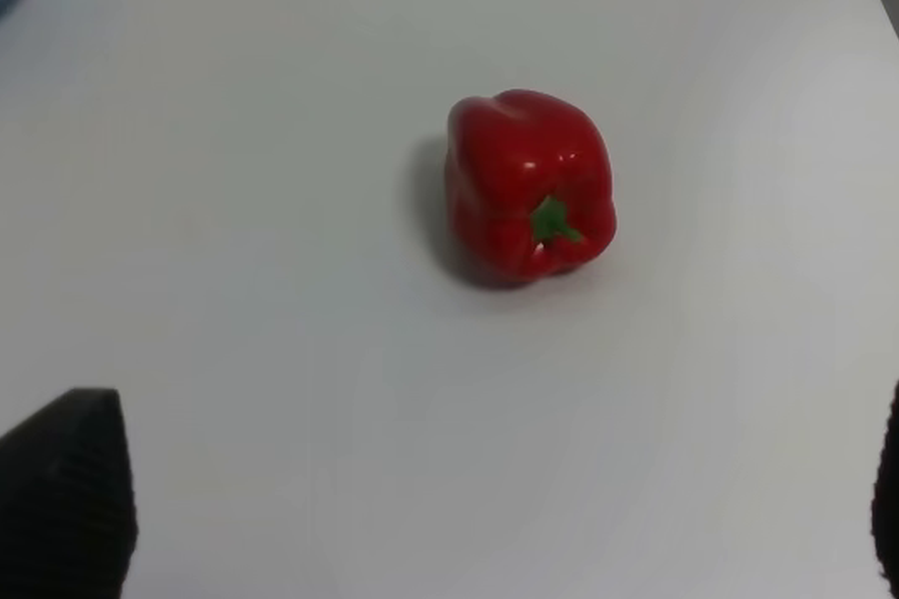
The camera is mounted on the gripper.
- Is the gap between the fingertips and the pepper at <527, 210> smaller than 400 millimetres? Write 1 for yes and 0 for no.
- 1
